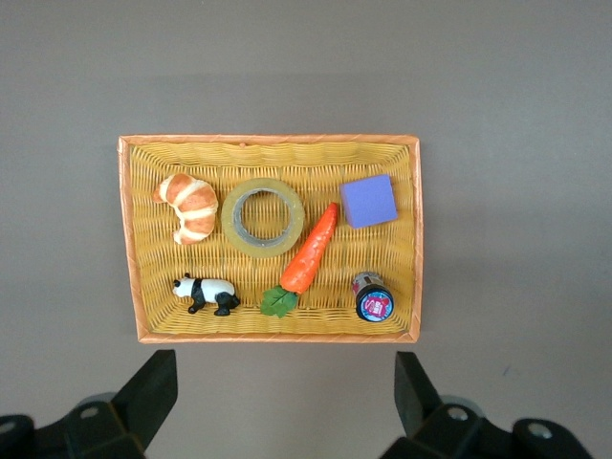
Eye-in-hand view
(1) With columns numbered from the left edge, is the column shift that would bring the croissant to the centre negative or positive?
Solution: Positive.
(2) Which way, right or left, would I slide the gripper in a photo edit to move it away from the tape?
Solution: Right.
